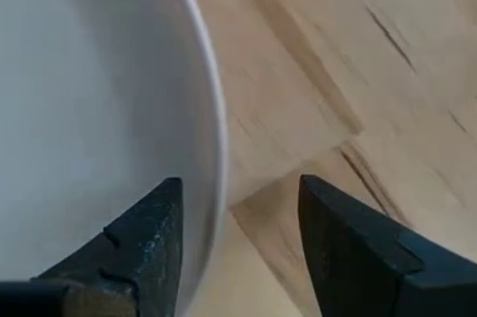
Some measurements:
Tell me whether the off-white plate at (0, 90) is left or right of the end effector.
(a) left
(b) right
a
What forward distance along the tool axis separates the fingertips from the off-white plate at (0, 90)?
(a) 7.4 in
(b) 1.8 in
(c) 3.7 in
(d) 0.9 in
d
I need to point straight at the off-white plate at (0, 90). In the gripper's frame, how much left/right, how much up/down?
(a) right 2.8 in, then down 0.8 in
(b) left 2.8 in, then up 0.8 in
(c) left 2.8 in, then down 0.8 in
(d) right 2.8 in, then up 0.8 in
b
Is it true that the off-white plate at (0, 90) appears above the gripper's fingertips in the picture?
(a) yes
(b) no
a
